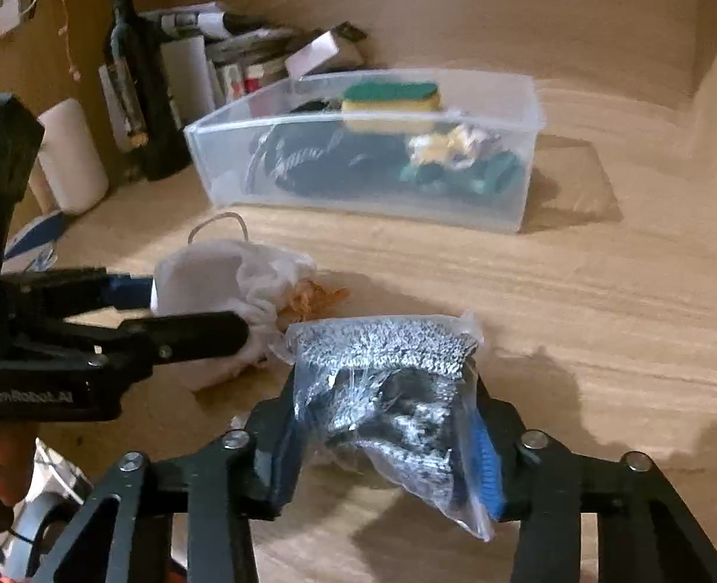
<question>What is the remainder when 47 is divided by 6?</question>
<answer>The remainder is 5, because 6 times 7 is 42 and 47 minus 42 is 5.</answer>
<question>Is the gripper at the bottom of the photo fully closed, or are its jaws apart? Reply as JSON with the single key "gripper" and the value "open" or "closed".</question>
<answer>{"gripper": "open"}</answer>
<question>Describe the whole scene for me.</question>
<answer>Black robotic grippers reach over a wood-look surface, and the one in front is at a clear plastic packet with shiny silver material inside. A crumpled white cloth item with an orange bit lies near another black gripper on the left. Behind them are a clear plastic tub with a green and yellow sponge in it, a dark bottle and some clutter.</answer>
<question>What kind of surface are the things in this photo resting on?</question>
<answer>They are resting on a light brown surface with a wood grain look.</answer>
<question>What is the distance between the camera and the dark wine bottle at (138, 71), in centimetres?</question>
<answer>29.9</answer>
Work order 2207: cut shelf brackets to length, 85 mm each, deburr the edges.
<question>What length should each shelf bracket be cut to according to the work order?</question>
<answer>85 mm each</answer>
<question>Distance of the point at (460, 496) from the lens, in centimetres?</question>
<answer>7.7</answer>
